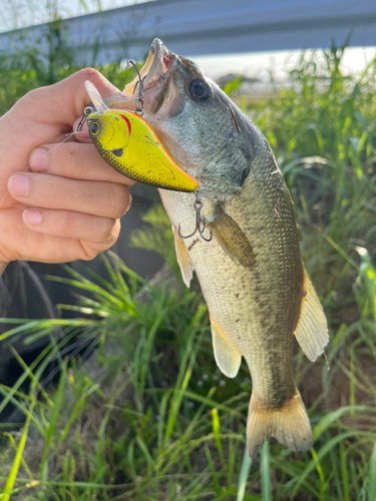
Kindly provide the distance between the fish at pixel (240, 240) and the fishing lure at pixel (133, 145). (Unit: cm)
8.7 centimeters
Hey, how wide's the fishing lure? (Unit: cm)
2.4 centimeters
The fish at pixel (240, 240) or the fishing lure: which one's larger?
the fish
